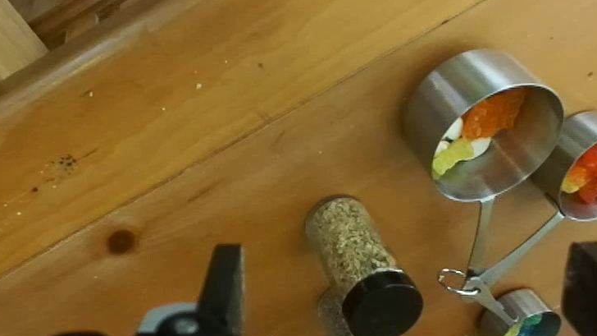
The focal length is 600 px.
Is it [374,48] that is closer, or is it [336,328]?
[374,48]

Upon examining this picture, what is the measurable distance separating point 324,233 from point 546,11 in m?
0.188

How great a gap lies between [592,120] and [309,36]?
0.209m

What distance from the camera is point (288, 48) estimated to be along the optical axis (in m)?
0.330

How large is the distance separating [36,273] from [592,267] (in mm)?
319

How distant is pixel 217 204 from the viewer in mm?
372

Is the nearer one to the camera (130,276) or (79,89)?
(79,89)

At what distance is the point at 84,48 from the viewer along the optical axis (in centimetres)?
31.1

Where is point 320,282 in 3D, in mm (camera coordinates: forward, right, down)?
(429, 16, 82)

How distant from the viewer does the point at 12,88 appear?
12.32 inches

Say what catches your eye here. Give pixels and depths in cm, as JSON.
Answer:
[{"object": "tan jar", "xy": [351, 239], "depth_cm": 35.6}]

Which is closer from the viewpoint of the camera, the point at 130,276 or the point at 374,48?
the point at 374,48

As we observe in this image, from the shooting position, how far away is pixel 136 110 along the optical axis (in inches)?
12.80

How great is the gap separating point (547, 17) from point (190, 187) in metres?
0.236

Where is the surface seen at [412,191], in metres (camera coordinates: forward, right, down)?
(0.408, 0.077, 0.016)

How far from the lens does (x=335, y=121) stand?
1.190ft

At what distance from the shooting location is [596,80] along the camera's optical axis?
1.309 feet

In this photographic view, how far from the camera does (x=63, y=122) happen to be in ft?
1.045
